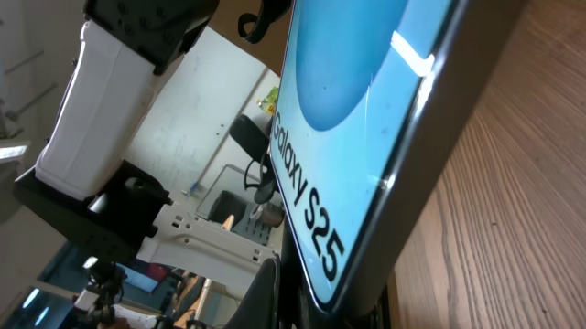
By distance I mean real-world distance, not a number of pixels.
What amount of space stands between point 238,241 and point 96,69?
250 mm

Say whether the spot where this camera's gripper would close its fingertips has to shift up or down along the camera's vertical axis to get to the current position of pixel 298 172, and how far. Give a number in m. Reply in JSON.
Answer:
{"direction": "up", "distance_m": 0.033}

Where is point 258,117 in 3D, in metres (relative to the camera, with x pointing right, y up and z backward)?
(-0.295, 0.434, -2.789)

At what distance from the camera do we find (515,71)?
1.477ft

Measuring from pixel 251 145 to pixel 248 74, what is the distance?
0.623 m

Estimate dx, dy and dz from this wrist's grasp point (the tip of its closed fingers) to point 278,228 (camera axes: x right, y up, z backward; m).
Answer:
(-0.124, -0.673, -3.173)

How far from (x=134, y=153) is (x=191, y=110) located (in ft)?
2.999

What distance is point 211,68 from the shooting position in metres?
2.545

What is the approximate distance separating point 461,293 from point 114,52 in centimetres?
43.6

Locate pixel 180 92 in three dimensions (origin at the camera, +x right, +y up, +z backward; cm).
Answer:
(-99.3, 64.6, -269.2)

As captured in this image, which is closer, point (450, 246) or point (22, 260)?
point (450, 246)

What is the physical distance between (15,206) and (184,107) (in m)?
2.423

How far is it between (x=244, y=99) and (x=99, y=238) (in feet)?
8.196

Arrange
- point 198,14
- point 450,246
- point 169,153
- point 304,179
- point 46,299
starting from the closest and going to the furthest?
point 304,179, point 198,14, point 450,246, point 169,153, point 46,299

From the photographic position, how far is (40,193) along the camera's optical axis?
274 mm

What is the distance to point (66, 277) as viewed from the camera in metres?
3.478

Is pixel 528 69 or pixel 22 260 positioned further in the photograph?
pixel 22 260

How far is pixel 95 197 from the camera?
30.7 centimetres

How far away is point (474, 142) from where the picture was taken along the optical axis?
452 mm

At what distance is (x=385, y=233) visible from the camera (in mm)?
37

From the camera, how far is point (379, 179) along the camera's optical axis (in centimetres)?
3.6

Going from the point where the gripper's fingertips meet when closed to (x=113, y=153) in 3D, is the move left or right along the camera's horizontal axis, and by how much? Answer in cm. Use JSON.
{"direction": "left", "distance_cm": 15.7}

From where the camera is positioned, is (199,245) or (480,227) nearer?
(199,245)

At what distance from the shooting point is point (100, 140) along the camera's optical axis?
0.812 ft

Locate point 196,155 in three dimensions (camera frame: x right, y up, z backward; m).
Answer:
(-0.987, 0.083, -3.128)

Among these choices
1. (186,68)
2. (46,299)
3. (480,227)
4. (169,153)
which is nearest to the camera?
(480,227)

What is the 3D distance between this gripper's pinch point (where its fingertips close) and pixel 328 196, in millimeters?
53
